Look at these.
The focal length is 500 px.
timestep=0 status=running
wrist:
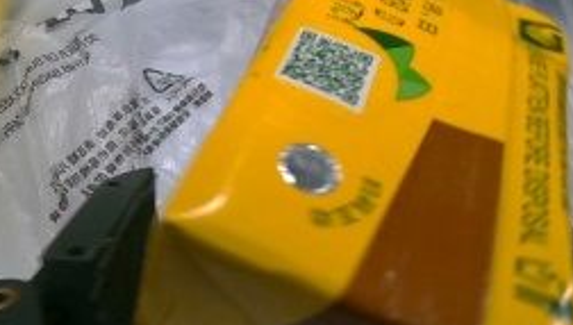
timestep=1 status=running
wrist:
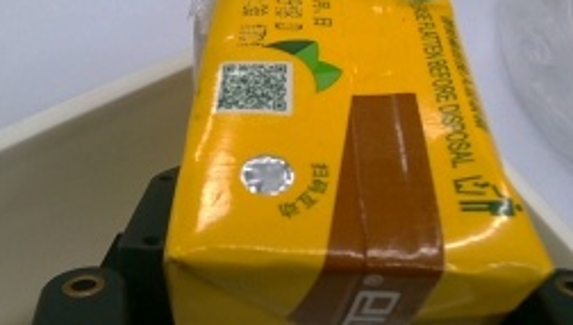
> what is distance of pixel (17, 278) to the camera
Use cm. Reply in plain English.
I'd say 12.5 centimetres.
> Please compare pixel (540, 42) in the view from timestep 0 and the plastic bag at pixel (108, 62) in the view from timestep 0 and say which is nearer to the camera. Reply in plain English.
Pixel (540, 42) in the view from timestep 0 is in front.
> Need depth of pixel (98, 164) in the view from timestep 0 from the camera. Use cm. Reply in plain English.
15.3 centimetres or so.
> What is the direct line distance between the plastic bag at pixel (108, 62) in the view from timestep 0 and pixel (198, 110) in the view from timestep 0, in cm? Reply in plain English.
About 3.7 centimetres.
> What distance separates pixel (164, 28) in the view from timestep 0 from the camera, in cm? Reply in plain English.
The depth is 19.9 centimetres.
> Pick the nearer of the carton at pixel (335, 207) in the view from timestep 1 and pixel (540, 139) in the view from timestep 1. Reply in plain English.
The carton at pixel (335, 207) in the view from timestep 1 is in front.
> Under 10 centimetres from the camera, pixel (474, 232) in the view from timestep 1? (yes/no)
Yes.
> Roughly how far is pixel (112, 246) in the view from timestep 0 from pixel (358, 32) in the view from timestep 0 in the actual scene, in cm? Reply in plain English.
They're about 4.6 centimetres apart.
